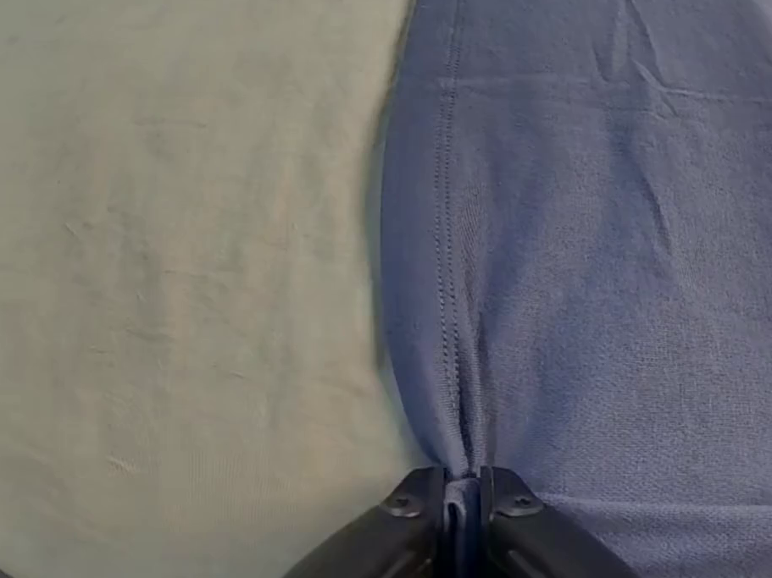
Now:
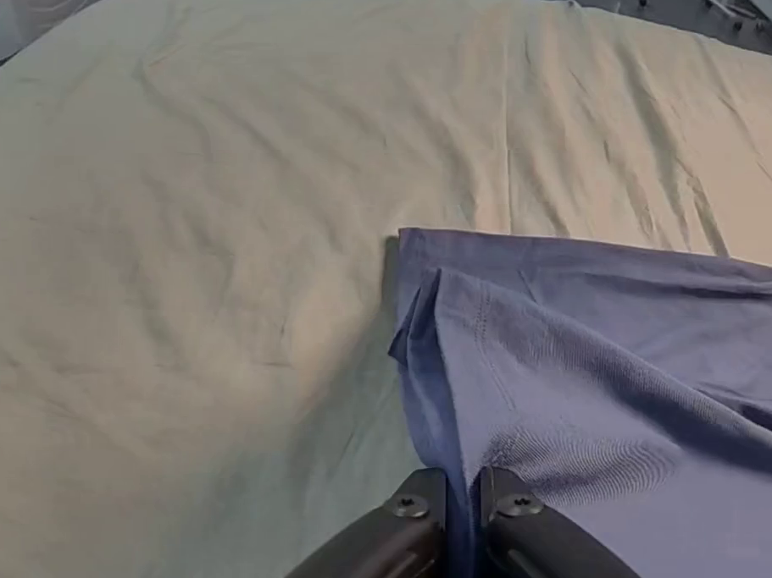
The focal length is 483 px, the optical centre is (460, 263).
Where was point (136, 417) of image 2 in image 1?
[137, 17]
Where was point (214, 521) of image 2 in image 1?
[206, 70]
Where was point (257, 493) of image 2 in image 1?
[263, 33]
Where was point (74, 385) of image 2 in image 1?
[75, 24]
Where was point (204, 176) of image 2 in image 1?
out of view
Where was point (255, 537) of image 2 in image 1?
[254, 72]
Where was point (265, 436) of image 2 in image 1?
out of view
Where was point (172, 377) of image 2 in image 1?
out of view
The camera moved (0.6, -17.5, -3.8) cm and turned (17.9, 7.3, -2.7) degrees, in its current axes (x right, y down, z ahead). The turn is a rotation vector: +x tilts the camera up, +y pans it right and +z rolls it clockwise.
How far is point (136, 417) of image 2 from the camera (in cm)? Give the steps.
Same point in image 1: (137, 17)
Lens distortion: too large to triangulate
Depth by eye ~ 25.0 cm
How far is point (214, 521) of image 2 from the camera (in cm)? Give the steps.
Same point in image 1: (206, 70)
Lens distortion: too large to triangulate
Depth by eye ~ 22.1 cm
